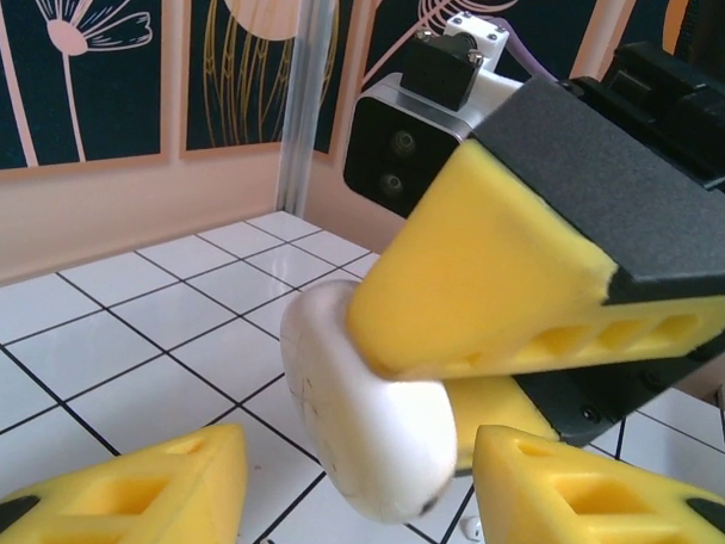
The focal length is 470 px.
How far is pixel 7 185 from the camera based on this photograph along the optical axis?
1.634 feet

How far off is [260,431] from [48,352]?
213 mm

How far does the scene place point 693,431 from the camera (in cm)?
51.5

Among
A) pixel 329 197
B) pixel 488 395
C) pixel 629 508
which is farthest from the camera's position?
pixel 329 197

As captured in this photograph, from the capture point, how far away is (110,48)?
0.535 metres

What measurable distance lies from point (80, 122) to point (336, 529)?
1.692 ft

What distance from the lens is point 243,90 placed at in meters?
0.725

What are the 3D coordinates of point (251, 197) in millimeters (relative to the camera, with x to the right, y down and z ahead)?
(-198, -132, 834)

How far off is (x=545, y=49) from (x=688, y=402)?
0.477 m

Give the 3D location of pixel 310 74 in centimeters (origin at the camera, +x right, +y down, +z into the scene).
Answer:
(-8.8, -33.5, 80.0)

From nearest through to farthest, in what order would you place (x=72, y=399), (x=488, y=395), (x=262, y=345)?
(x=488, y=395) < (x=72, y=399) < (x=262, y=345)

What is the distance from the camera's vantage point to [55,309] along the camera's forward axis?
47.6 cm

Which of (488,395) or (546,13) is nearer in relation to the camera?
(488,395)

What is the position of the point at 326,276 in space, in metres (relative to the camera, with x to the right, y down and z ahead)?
(-0.051, 0.006, 0.662)

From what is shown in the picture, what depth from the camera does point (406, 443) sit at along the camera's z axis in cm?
7.7

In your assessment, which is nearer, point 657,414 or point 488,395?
point 488,395

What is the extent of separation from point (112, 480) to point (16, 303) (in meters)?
0.510

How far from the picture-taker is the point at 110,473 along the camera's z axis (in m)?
0.071

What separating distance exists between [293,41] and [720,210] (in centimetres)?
81.0

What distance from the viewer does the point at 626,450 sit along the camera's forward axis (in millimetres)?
464

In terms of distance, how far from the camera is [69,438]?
1.140 feet

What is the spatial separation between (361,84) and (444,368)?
0.771 meters
